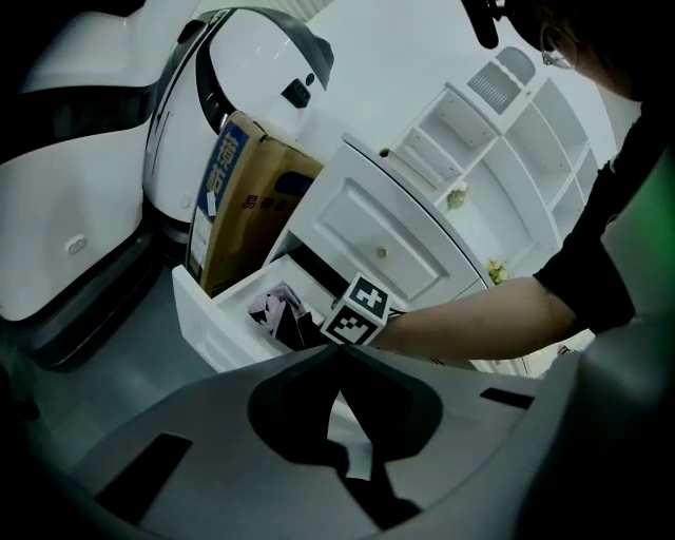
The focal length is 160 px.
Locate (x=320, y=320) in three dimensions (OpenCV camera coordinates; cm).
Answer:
(-5.5, 15.8, 47.0)

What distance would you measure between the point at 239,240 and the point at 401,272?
1.535ft

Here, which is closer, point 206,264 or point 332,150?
point 206,264

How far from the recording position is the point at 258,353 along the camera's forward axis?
0.159 m

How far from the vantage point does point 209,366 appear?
0.835 feet

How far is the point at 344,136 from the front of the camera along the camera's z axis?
0.831ft

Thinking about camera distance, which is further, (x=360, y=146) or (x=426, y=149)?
(x=426, y=149)

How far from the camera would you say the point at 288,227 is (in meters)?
0.359

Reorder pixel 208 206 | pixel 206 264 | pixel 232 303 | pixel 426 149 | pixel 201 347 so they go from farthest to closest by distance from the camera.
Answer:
pixel 426 149 > pixel 206 264 > pixel 208 206 > pixel 232 303 > pixel 201 347

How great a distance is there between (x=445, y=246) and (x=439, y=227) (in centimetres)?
4.1

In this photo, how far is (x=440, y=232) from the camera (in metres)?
0.275

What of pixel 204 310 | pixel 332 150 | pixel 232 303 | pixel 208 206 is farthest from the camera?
pixel 332 150

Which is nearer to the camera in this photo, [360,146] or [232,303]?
[360,146]

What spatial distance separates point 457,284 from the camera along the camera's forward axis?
0.988ft

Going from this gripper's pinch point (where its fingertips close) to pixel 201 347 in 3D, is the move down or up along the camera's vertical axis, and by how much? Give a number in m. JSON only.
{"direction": "down", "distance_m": 0.090}

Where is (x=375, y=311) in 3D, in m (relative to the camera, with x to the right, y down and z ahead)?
(0.044, 0.051, 0.180)

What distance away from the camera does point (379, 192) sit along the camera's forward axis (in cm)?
28.0

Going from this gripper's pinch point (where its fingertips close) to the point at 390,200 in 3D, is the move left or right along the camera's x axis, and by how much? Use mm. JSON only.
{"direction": "right", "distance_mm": 91}

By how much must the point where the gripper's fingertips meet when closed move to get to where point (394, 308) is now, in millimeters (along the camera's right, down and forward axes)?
(128, 43, 254)

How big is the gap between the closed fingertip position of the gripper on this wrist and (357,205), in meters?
0.264

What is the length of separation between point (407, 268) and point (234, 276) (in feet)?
2.047

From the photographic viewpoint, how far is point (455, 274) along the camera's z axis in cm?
29.5

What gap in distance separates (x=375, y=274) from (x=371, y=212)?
0.440ft

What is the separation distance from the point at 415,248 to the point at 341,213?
0.166 m

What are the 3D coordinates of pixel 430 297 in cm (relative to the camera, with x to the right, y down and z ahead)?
(21.1, 6.8, 33.0)

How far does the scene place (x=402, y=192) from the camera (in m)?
0.268

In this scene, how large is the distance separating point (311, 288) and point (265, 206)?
10.90 inches
